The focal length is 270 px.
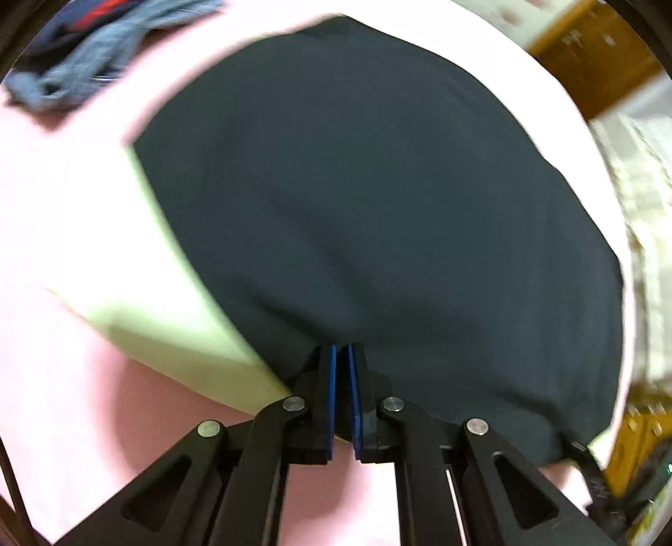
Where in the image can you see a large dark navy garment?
(358, 196)

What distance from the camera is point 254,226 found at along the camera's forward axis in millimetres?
117

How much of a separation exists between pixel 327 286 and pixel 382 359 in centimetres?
4.1

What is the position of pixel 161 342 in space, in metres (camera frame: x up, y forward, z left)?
(-0.031, 0.103, 0.079)

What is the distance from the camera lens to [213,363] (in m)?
0.107

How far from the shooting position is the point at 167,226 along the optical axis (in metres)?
0.112

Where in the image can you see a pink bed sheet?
(49, 205)

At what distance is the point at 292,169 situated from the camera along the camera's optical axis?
0.407 feet

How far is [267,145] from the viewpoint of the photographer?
0.123 metres

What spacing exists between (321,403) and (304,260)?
0.063 m

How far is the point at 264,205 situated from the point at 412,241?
0.074 m

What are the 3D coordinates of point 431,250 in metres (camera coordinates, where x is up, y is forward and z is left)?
(0.012, 0.134, -0.049)

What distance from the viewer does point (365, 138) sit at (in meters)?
0.138

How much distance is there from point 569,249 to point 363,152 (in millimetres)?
184

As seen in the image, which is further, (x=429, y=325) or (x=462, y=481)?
(x=429, y=325)

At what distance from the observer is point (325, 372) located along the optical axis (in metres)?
0.092

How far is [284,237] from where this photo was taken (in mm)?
119

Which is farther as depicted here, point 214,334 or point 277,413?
point 214,334
